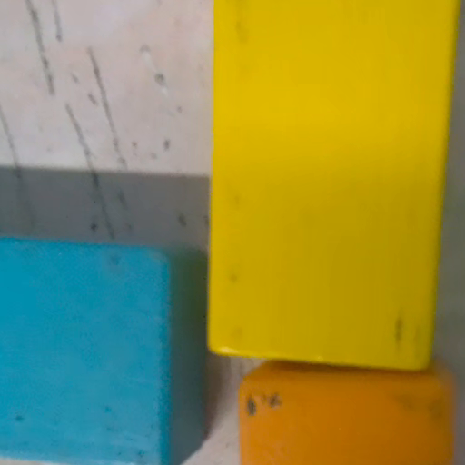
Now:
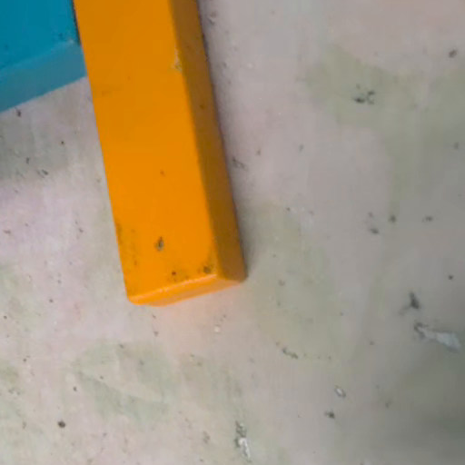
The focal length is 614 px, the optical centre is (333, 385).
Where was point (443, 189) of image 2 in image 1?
out of view
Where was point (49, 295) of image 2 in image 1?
out of view
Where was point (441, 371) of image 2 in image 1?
out of view
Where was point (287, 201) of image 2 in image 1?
out of view
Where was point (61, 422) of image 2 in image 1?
out of view
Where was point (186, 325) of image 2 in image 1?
out of view
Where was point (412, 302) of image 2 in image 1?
out of view
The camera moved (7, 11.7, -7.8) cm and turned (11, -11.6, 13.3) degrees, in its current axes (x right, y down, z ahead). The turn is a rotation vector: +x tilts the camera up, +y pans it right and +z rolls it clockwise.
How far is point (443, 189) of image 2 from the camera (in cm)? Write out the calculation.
In image 1: out of view, so can't triangulate
Estimated depth ≈ 14.9 cm
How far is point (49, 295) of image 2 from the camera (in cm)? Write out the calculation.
In image 1: out of view, so can't triangulate
Estimated depth ≈ 18.9 cm
